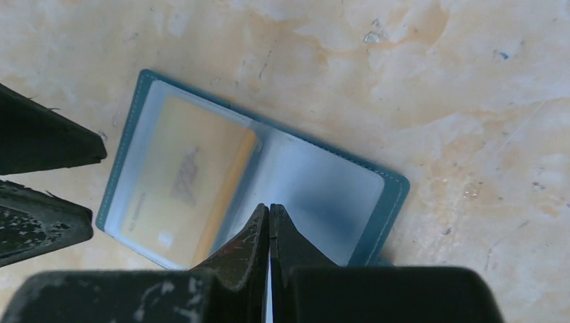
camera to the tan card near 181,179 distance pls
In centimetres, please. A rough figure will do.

17 cm from the camera.

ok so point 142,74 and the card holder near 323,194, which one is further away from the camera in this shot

I'd go with point 142,74.

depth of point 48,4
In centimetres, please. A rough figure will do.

That's 21 cm.

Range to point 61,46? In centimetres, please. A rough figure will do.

Its depth is about 21 cm.

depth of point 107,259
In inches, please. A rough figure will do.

I'd say 8 in.

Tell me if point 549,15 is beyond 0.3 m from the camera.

No

